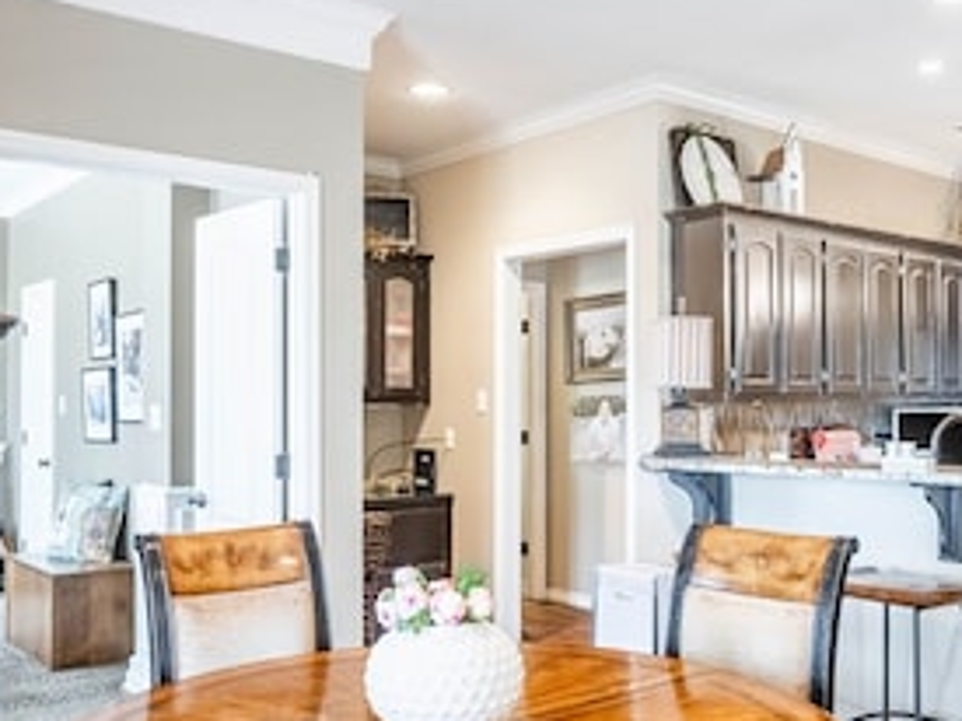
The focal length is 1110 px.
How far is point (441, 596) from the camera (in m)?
1.677
